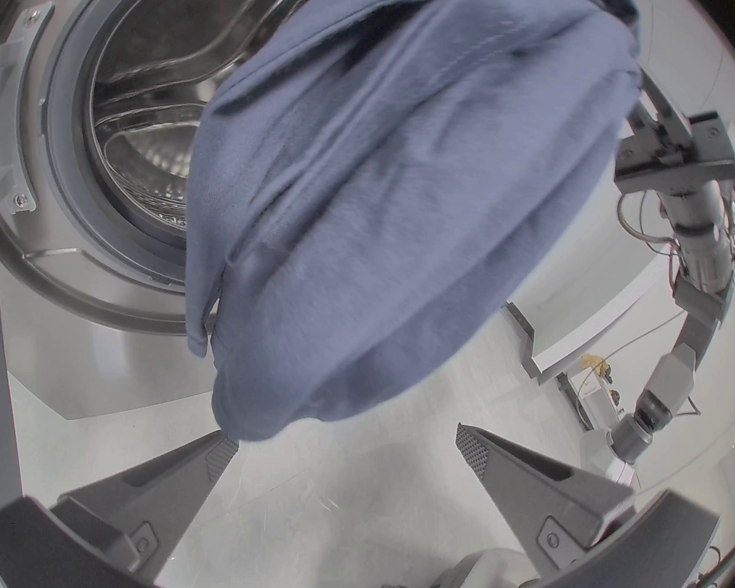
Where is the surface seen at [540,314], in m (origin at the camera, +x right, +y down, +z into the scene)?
(1.919, 0.193, 2.268)

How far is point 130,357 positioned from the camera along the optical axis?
0.590 feet

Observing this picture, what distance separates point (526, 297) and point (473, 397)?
197.7 cm

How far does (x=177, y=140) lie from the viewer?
0.273 metres

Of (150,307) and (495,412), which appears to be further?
(495,412)

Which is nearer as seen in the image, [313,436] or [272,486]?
[272,486]

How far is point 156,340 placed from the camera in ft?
0.628

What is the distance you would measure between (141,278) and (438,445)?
2.585ft

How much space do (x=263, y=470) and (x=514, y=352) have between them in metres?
1.892

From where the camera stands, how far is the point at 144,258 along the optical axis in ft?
0.451

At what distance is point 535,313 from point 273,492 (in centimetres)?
285.5

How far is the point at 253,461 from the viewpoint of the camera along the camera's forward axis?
0.339 m

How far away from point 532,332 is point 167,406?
301.2 centimetres

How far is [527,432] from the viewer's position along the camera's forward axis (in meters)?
0.998

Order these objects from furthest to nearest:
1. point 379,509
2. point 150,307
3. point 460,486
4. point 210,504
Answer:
point 460,486, point 379,509, point 210,504, point 150,307

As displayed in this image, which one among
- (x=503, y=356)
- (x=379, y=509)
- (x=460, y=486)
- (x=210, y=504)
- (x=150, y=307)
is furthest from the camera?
(x=503, y=356)

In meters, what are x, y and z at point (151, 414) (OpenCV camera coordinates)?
(-0.384, 0.212, 0.275)

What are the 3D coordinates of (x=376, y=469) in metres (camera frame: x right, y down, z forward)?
(0.030, 0.414, 0.465)

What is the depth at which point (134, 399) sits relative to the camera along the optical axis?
235 mm

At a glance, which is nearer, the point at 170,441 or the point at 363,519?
the point at 170,441

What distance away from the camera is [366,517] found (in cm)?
36.6

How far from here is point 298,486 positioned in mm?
350

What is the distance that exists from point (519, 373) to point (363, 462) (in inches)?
58.01
